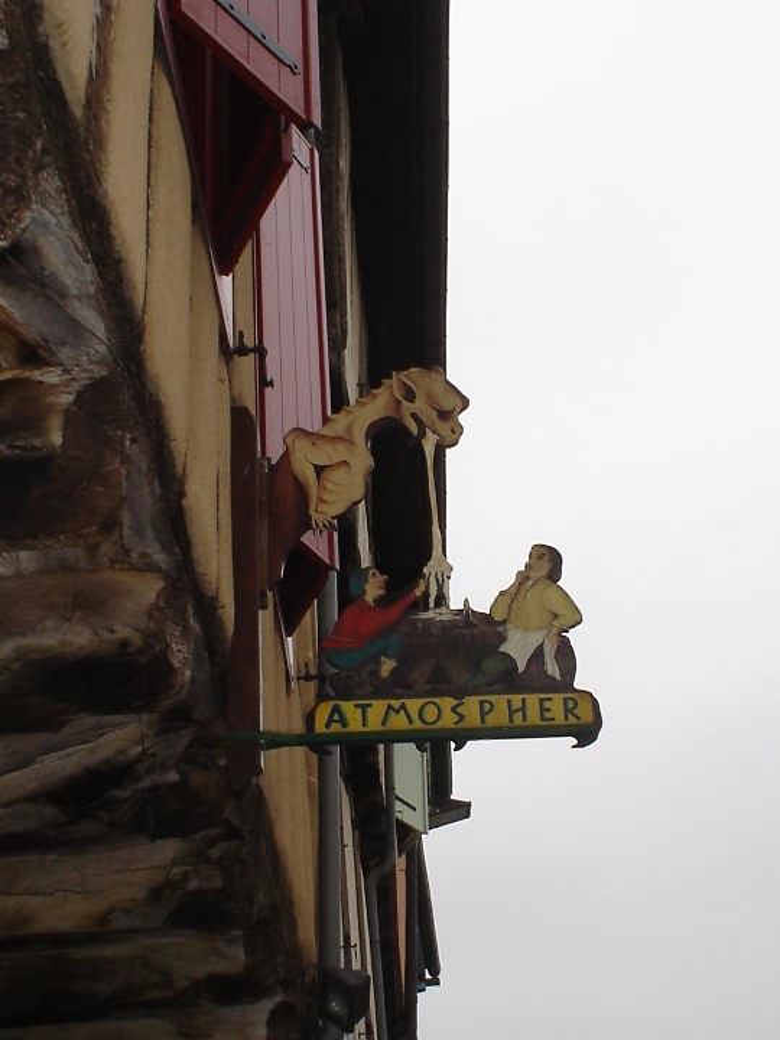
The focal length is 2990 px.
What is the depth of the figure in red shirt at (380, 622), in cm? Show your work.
Opposite edges: (378, 570), (339, 671)
Real span: about 28.4 cm
Span in the image = sqrt((378 - 339)^2 + (671 - 570)^2) = 108 px
Depth = focal length * real span / span in the image = 2990 * 28.4 / 108 = 786.3 cm
